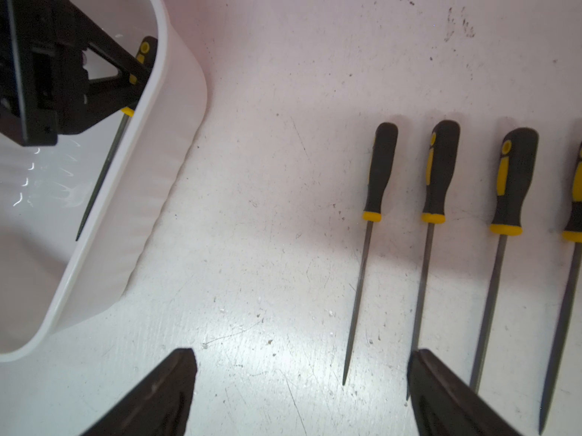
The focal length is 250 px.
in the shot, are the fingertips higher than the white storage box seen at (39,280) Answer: No.
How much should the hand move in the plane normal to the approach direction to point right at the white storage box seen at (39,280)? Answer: The gripper should go 9.6 inches left and 2.2 inches down.
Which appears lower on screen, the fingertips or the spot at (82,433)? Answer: The spot at (82,433) is lower in the photo.
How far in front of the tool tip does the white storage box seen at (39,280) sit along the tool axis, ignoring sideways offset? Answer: 4.5 inches along the approach axis.
